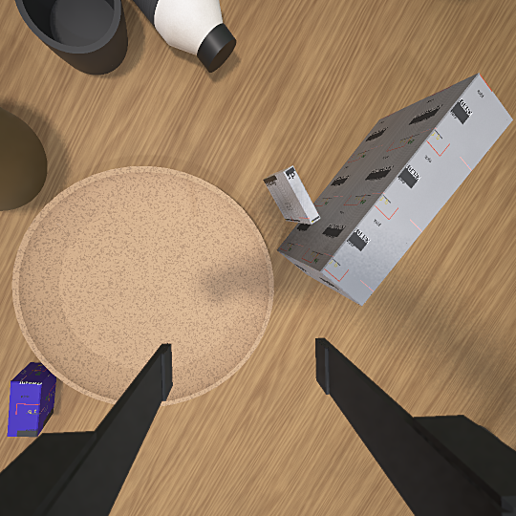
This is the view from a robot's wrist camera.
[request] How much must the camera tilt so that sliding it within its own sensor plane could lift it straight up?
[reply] 72 degrees.
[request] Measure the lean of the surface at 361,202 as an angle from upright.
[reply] 0 degrees.
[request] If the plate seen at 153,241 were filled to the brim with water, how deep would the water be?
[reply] 1.7cm.
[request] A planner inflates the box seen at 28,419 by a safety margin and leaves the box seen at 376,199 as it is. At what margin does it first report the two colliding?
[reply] 24.0cm.
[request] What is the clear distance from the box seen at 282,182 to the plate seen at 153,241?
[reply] 3.2cm.
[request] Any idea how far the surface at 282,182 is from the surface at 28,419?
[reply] 29.7cm.
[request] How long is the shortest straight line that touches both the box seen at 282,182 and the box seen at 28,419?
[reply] 26.2cm.
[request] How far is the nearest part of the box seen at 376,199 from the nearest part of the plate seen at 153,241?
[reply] 1.3cm.
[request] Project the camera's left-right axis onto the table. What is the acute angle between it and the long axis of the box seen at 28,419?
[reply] 78 degrees.
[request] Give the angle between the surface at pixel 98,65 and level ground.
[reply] 83 degrees.
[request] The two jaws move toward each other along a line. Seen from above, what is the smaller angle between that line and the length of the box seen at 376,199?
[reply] 50 degrees.
